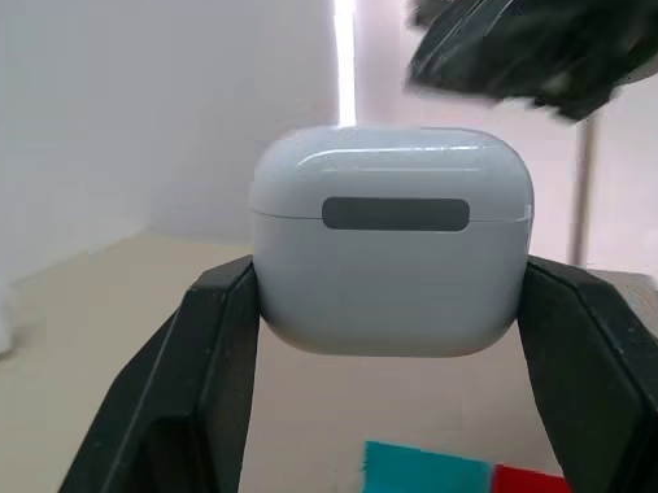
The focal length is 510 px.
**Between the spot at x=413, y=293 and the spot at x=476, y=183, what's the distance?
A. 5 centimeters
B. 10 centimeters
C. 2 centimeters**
C.

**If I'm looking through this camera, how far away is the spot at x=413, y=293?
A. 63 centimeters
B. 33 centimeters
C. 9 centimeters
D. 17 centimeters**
C.

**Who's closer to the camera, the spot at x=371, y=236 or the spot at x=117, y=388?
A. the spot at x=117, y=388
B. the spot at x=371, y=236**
A.

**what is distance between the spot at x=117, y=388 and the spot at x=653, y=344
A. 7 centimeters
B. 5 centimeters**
A.

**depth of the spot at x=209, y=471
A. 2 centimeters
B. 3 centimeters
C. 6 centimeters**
C.

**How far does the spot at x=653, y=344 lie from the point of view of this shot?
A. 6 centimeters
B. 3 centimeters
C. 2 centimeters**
A.

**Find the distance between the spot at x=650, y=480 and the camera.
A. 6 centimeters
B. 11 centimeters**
A.

